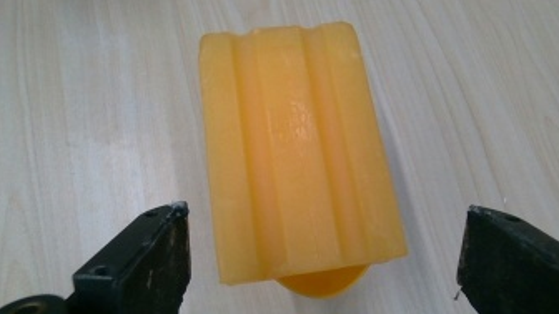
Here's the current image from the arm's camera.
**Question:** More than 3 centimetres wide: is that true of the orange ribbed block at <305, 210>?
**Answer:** Yes.

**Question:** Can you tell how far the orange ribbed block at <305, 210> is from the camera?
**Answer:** I'd say 13.6 centimetres.

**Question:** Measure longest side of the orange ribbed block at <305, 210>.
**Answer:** Probably 11.8 centimetres.

